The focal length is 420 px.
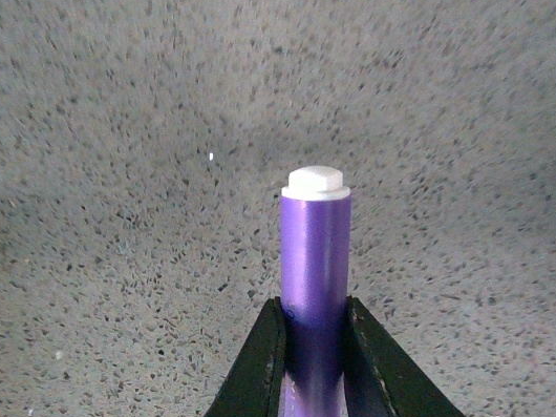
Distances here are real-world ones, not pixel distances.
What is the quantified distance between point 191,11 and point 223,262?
96 millimetres

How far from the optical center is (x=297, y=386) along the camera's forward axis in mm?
90

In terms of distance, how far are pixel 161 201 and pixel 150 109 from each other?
34mm

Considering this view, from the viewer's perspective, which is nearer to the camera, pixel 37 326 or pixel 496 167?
pixel 37 326

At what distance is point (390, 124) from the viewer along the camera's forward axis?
6.49 inches

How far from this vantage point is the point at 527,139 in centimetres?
16.9

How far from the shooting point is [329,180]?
0.285 ft

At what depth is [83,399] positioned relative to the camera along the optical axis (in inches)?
5.74

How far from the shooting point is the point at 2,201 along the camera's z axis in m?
0.149

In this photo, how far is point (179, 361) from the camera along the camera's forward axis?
0.491 feet

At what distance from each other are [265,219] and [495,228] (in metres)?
0.090

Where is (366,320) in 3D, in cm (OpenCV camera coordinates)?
(1.9, 2.4, 9.0)

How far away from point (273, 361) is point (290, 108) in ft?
0.358

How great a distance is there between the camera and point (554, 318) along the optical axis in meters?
0.163

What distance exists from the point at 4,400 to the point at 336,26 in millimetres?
186

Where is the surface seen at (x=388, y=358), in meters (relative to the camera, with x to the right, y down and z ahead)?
(0.020, 0.028, 0.076)

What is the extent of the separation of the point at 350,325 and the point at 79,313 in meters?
0.108

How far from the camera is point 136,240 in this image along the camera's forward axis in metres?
0.152

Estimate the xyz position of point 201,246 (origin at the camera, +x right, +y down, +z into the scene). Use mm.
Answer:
(-28, 14, 154)
